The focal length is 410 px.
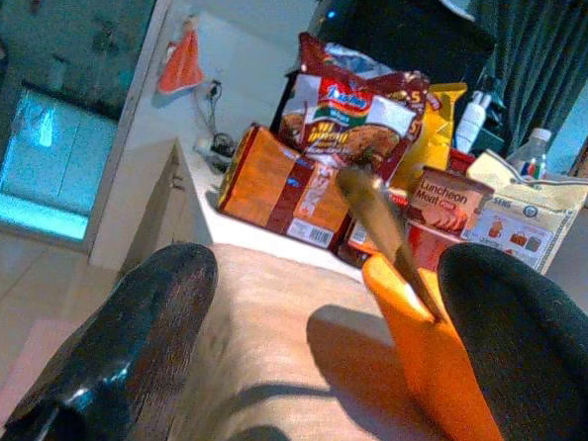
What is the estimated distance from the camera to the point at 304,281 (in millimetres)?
360

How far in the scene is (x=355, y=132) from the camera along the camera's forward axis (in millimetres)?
531

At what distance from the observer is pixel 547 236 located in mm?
547

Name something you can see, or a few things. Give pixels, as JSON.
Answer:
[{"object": "spoon handle", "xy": [371, 211]}]

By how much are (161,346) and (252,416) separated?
0.12 metres

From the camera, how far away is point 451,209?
521 millimetres

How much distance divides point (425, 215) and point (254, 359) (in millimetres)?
403

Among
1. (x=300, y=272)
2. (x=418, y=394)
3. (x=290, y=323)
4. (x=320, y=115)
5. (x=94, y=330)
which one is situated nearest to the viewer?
(x=94, y=330)

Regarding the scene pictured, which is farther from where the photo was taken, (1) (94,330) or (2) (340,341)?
(2) (340,341)

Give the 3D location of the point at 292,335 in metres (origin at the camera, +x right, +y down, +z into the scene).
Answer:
(-0.001, 0.070, 0.242)

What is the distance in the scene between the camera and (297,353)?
219 mm

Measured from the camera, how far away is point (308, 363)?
8.42 inches

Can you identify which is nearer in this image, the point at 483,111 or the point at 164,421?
the point at 164,421

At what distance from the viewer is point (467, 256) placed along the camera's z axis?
89 mm

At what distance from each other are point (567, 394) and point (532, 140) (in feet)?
2.31

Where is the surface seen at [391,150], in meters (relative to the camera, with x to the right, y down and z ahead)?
(0.134, -0.096, 0.551)

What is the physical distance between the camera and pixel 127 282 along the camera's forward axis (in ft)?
0.25

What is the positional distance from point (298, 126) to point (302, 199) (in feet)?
0.32
